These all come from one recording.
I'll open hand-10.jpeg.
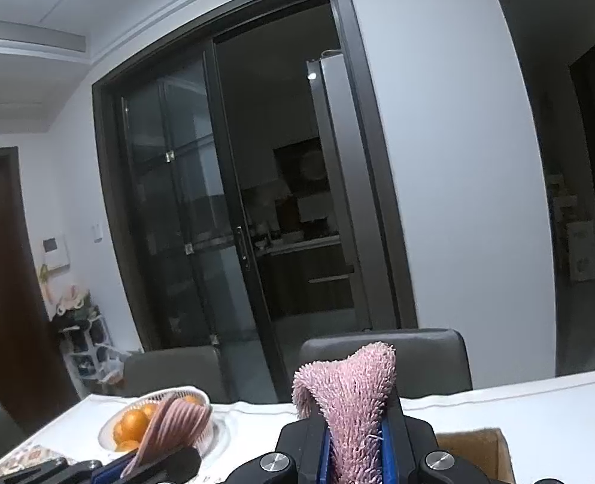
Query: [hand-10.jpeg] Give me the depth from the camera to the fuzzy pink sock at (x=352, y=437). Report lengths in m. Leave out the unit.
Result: 0.09
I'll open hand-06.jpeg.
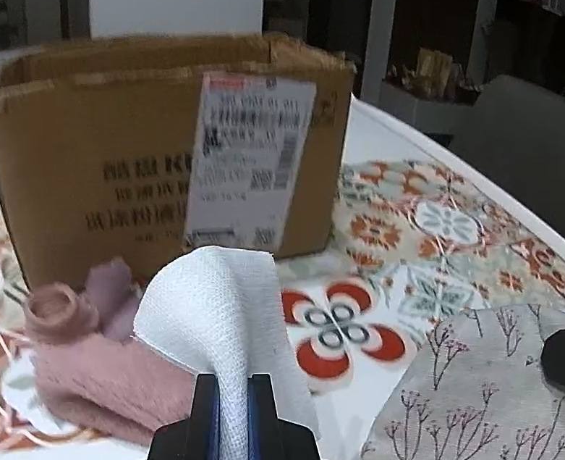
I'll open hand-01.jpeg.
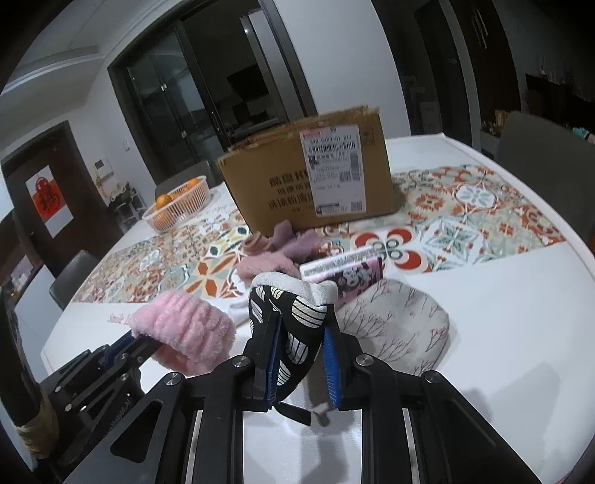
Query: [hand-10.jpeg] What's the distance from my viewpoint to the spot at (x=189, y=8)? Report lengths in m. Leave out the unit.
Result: 1.58
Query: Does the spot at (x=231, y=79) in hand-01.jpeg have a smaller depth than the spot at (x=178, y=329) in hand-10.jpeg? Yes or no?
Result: No
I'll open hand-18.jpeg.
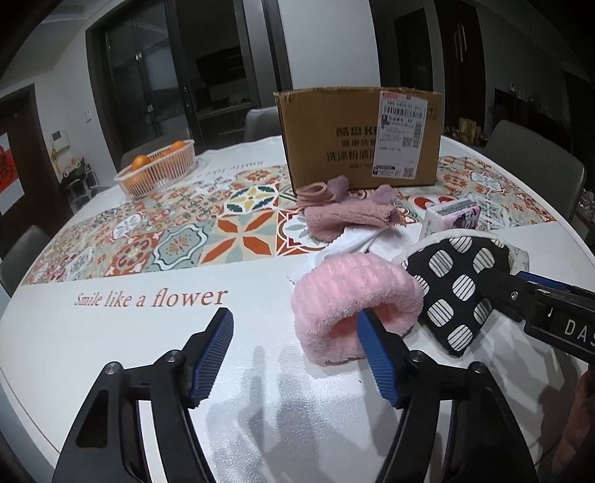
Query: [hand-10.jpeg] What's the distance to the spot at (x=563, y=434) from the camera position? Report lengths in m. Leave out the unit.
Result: 0.38
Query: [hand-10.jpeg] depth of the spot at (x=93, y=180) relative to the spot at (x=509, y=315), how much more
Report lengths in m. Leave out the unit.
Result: 0.68
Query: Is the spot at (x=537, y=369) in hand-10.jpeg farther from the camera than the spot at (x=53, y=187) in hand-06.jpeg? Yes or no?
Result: Yes
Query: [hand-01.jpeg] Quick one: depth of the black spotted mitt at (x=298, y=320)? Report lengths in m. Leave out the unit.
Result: 0.10
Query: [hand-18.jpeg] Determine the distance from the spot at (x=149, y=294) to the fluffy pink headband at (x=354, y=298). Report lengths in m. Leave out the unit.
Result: 0.22
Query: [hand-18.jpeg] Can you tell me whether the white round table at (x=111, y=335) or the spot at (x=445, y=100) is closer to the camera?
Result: white round table at (x=111, y=335)
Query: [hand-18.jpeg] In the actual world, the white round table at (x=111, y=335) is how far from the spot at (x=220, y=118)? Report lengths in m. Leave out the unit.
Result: 3.54
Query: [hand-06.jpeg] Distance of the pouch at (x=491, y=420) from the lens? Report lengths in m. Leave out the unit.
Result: 0.14
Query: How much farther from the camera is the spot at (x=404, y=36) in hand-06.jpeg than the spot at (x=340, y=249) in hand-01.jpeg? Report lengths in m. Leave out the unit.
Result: 2.20
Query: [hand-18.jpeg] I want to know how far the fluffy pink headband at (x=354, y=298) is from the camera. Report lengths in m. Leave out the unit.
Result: 0.12
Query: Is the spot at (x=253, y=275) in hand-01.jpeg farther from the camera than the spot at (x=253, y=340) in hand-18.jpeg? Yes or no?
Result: Yes
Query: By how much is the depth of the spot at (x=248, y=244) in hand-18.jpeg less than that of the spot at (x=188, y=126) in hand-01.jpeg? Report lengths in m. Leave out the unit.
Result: 1.25
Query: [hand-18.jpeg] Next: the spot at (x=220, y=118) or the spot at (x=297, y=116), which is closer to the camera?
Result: spot at (x=297, y=116)
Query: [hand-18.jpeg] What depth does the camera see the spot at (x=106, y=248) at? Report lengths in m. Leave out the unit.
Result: 0.32
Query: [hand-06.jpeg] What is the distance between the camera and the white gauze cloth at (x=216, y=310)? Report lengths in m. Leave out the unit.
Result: 0.13
